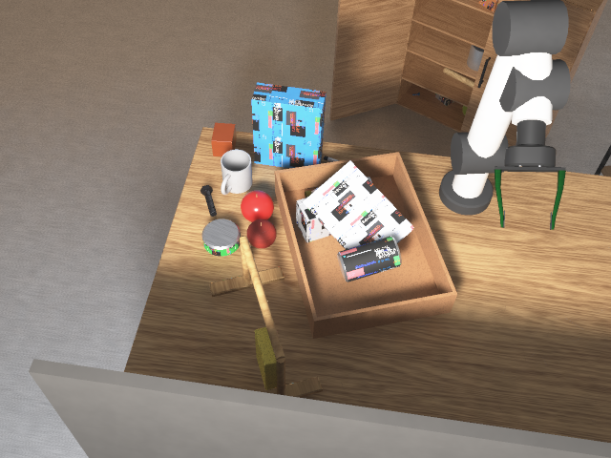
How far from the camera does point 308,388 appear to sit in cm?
133.9

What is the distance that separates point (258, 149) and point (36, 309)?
120.3cm

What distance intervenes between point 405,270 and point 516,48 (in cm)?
53.7

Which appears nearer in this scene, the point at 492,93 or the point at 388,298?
the point at 492,93

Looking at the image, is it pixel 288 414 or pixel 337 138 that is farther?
pixel 337 138

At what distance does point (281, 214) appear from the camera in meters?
1.599

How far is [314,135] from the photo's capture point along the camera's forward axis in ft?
5.191

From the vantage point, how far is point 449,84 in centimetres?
290.6

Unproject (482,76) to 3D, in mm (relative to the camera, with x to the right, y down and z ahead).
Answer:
(677, -582, 2628)

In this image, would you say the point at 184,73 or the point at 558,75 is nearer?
the point at 558,75

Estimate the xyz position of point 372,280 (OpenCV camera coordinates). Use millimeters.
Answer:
(147, 111, 1501)

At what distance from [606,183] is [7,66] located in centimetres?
262.2

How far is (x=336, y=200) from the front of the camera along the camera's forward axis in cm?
149.6

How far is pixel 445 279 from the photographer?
1.435 metres

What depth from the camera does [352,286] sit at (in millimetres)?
1490

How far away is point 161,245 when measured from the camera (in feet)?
8.424

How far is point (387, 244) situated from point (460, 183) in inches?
11.53
